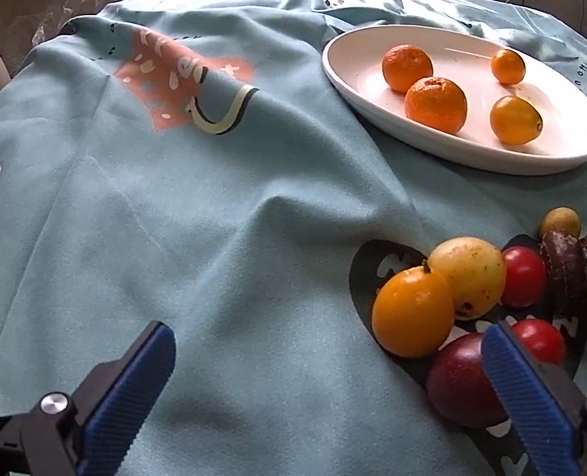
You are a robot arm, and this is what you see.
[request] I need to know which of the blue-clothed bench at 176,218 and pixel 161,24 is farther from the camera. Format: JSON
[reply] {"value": "pixel 161,24"}
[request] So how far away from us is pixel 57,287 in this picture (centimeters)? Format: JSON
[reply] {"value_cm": 17.1}
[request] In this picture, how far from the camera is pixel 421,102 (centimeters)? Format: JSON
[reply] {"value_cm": 23.6}
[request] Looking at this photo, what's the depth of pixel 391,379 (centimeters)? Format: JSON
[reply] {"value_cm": 15.2}
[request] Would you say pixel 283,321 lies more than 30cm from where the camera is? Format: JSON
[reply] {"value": false}
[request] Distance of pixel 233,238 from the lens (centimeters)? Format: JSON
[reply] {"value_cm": 18.4}
